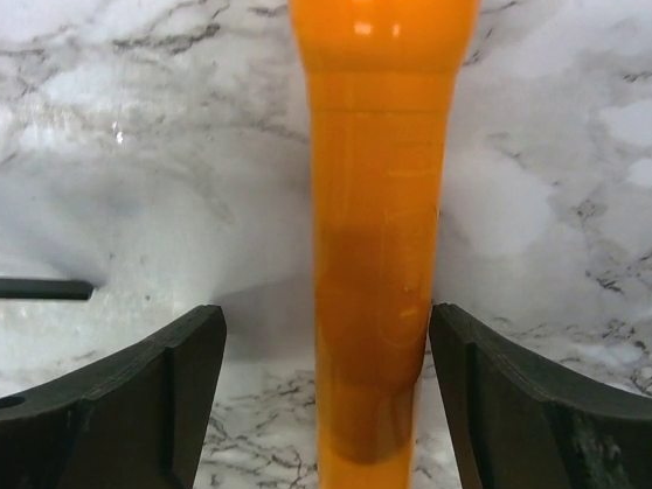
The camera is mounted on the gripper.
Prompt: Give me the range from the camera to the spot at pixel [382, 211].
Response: around 4.2 inches

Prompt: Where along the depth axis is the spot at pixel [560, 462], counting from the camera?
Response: around 2.3 inches

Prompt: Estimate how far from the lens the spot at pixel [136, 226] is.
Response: around 5.8 inches

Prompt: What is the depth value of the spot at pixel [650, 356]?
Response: around 6.4 inches

